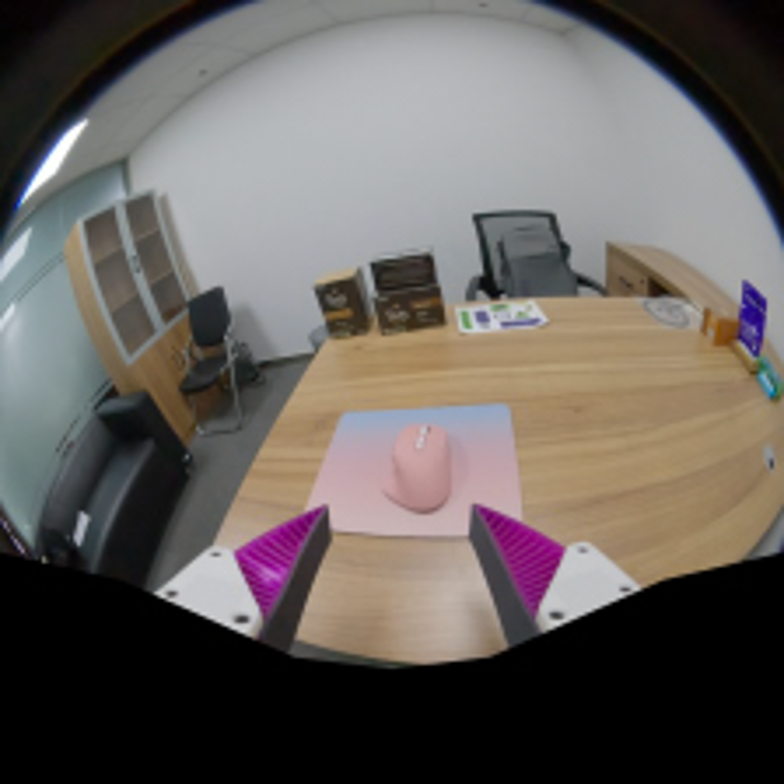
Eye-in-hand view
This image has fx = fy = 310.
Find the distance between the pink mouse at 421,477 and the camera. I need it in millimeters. 322 millimeters.
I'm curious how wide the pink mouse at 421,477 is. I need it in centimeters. Somewhere near 6.2 centimeters.
